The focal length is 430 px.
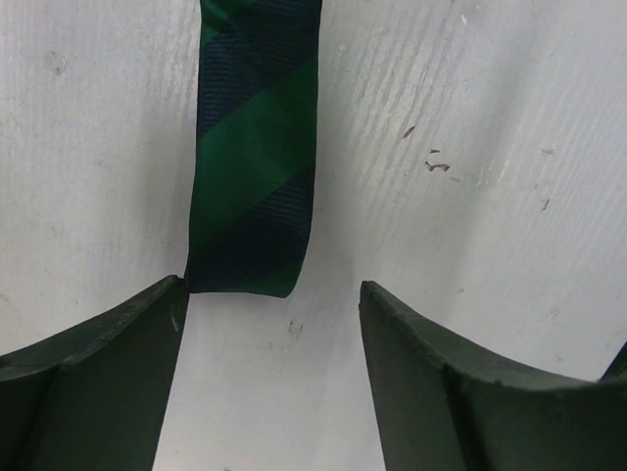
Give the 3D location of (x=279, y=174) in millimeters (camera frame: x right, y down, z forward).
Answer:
(-10, -18, 126)

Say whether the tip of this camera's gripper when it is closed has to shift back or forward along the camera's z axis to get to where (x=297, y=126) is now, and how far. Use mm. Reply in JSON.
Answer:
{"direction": "back", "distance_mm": 24}

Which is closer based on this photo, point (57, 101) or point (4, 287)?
point (57, 101)

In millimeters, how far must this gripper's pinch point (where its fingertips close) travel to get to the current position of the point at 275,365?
48

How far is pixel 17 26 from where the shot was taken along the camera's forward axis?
124mm

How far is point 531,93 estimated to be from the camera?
145mm

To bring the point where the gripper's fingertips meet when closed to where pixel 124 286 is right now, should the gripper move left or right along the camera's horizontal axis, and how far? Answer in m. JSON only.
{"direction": "left", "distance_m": 0.058}

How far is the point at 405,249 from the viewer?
0.16 m

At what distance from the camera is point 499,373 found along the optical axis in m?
0.07

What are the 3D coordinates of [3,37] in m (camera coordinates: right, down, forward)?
(-0.097, -0.062, 0.125)

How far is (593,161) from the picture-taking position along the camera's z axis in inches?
6.10

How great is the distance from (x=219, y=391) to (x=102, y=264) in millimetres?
74

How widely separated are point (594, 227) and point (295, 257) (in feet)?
0.38

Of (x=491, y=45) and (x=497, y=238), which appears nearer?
(x=491, y=45)

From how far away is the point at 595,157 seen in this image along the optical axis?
15.5 centimetres

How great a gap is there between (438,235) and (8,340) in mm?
178

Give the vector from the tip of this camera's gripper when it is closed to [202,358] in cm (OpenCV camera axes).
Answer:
(-3.2, 3.3, 2.7)

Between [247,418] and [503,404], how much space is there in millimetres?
161

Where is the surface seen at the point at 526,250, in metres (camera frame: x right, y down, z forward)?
(0.081, 0.006, 0.166)

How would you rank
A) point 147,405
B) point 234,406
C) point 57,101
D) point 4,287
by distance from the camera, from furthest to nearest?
1. point 234,406
2. point 4,287
3. point 57,101
4. point 147,405

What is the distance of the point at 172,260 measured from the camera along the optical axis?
15.7 cm

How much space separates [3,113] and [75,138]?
0.079 ft

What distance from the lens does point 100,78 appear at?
0.13 metres

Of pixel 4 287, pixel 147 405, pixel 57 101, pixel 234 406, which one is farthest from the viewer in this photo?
pixel 234 406

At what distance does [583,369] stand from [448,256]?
87 mm

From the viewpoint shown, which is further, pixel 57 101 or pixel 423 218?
pixel 423 218

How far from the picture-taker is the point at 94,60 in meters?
0.13
